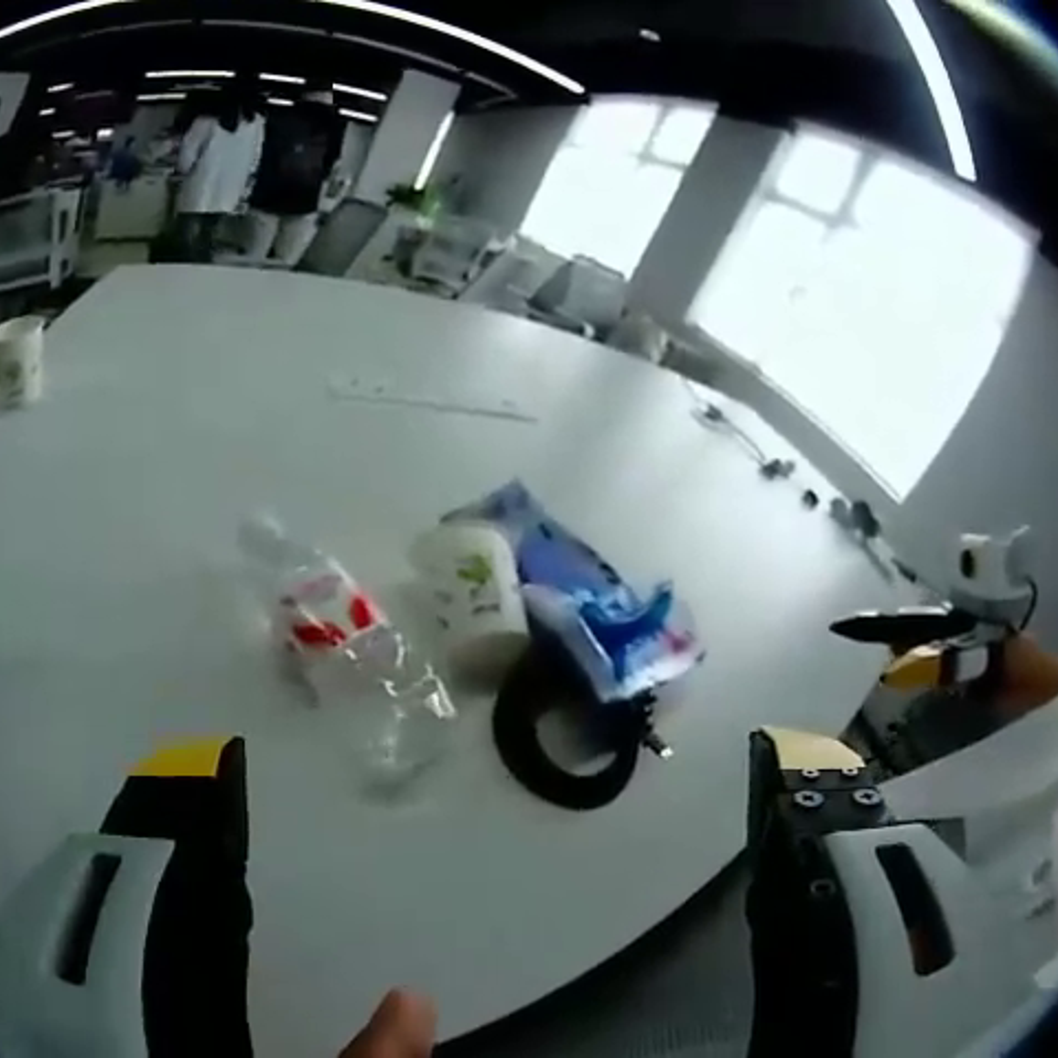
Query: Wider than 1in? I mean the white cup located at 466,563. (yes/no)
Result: yes
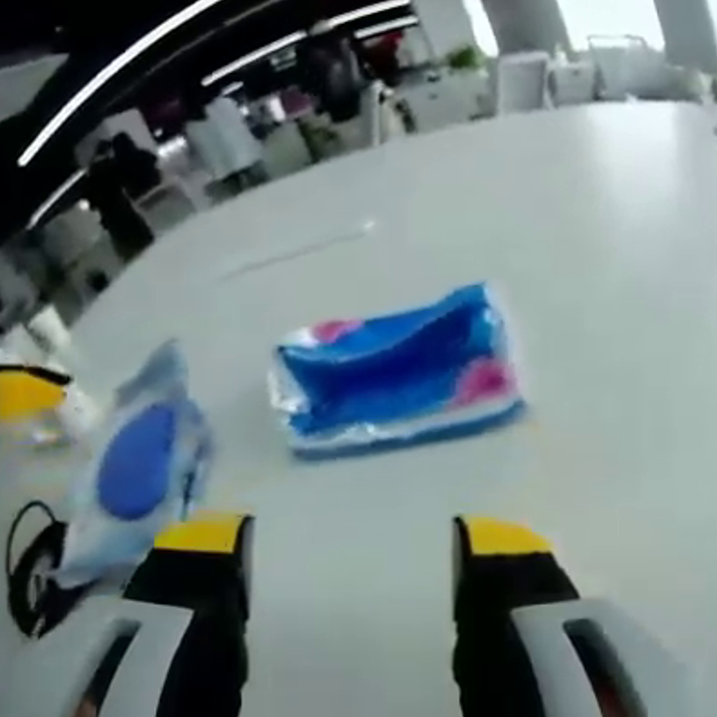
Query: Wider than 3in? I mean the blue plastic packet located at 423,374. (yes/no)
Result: yes
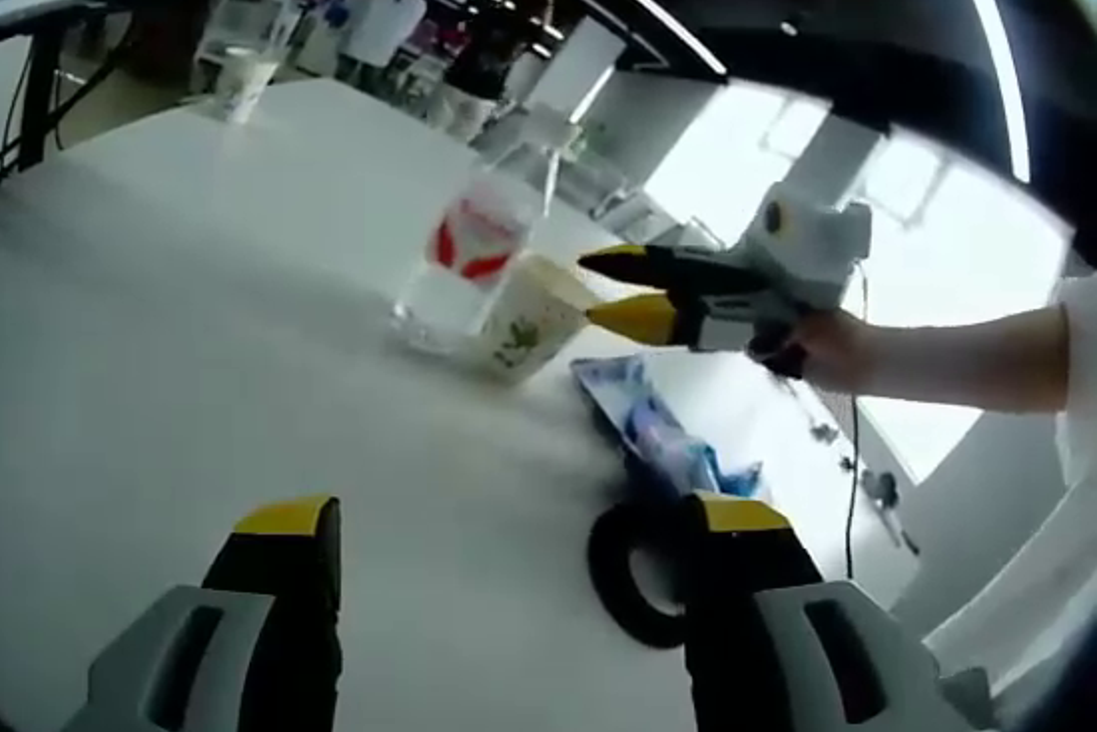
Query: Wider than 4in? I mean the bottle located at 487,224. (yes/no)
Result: no
